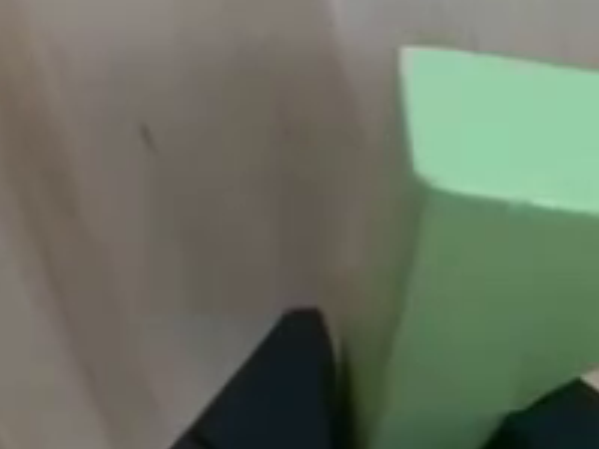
1. What's the depth of the spot at (31, 282) in this frame? I need it in centimetres.
It's roughly 11.8 centimeters from the lens.
2. Let me know the depth of the spot at (220, 112). I need it in centimetres.
Close to 11.1 centimeters.
3. The spot at (229, 426) and the spot at (235, 157): which of them is farther from the lens?
The spot at (235, 157) is further away.
4. Is the spot at (453, 190) further back in the scene than the spot at (64, 411)? True or false?
false
5. For this image, determine the depth of the spot at (229, 312). I need it in centimetres.
It's roughly 12.0 centimeters from the lens.
6. How much is the distance from the spot at (229, 312) to the spot at (220, 112)? I need it in centimetres.
Around 2.5 centimeters, point to point.
7. dist the spot at (229, 426) to the spot at (235, 157)? I need it in centimetres.
It comes to 4.3 centimeters.
